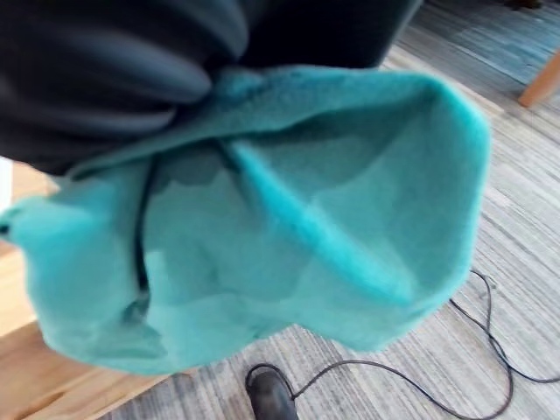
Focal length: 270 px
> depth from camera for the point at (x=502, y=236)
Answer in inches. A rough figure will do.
33 inches
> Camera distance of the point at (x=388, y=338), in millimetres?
104 millimetres
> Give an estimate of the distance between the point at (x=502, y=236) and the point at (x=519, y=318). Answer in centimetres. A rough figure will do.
26 centimetres
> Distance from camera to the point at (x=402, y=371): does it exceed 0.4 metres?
yes
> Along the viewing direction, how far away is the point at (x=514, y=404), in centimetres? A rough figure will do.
58 centimetres
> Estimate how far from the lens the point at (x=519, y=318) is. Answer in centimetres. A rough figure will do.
69 centimetres
